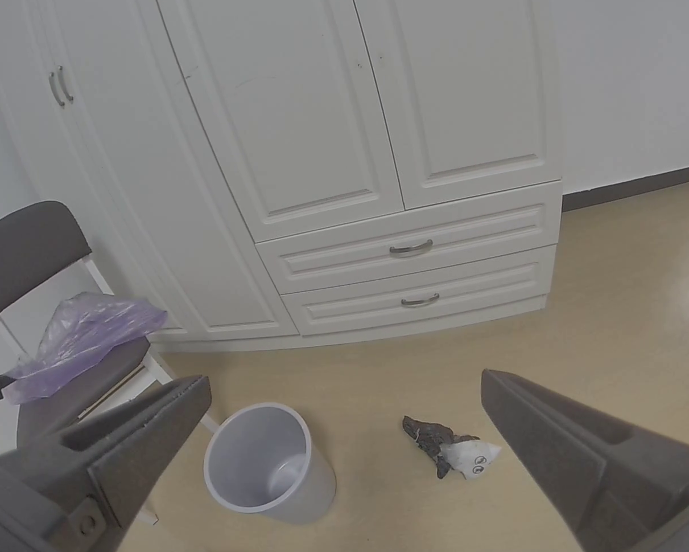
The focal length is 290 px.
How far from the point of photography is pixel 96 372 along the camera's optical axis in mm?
487

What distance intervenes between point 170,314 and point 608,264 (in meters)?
1.629

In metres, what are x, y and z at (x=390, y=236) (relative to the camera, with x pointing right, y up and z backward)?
(0.113, 0.095, -0.717)

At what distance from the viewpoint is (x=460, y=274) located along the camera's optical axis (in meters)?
0.775

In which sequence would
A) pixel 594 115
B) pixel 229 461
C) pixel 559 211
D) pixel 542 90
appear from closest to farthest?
pixel 542 90
pixel 229 461
pixel 559 211
pixel 594 115

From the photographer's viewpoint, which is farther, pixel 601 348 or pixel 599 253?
pixel 599 253

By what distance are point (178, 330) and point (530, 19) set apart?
1396mm

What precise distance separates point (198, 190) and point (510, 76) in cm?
76.5

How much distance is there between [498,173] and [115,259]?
118.5 cm

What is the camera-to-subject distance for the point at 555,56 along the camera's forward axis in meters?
0.420

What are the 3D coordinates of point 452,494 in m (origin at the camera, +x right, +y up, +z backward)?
(0.234, -0.484, -0.560)

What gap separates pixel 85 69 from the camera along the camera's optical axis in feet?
1.554

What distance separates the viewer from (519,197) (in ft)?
2.045

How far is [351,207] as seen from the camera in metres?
0.678

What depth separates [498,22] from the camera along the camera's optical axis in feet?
1.314

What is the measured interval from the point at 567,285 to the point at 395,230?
69.4cm

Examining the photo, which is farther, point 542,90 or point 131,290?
point 131,290

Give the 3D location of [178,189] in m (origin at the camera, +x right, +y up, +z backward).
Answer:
(-0.431, 0.214, -0.678)

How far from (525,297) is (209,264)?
3.114 feet

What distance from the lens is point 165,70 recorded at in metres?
0.492

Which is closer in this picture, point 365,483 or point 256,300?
point 365,483

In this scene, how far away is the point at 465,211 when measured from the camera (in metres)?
0.658

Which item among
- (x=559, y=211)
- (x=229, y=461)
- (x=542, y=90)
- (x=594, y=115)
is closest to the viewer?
(x=542, y=90)
